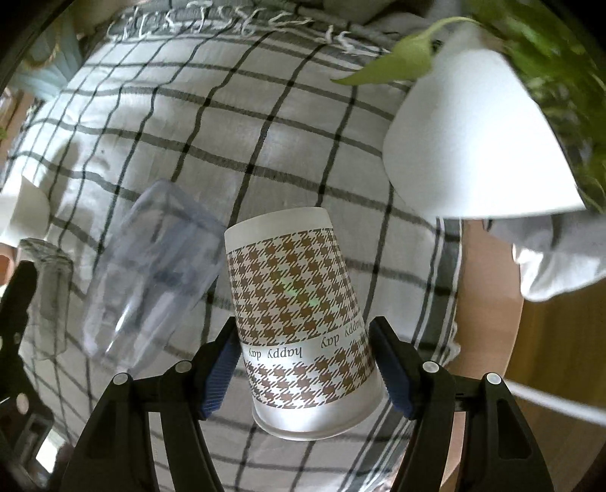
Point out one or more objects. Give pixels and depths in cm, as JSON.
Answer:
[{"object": "patterned paper cup", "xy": [299, 314], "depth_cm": 7.9}]

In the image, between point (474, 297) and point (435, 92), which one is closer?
point (435, 92)

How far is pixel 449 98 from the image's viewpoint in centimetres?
8.5

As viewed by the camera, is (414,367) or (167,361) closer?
(414,367)

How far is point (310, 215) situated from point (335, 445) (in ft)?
0.72

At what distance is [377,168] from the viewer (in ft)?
0.63

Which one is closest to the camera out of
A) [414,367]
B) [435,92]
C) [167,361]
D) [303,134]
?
[414,367]

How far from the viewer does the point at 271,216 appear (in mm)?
87

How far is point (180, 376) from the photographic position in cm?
6.5

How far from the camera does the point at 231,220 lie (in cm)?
16.8

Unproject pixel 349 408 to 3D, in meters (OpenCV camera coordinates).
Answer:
(0.017, 0.057, 0.076)

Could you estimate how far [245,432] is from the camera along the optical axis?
16.1 centimetres

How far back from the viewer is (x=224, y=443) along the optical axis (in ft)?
0.51

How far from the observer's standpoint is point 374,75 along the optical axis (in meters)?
0.08

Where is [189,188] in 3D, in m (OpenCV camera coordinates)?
(-0.092, -0.056, 0.162)

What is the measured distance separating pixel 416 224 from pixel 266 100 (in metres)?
0.18

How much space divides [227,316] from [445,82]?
0.21 metres

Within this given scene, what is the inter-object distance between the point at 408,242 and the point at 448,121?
0.383 ft
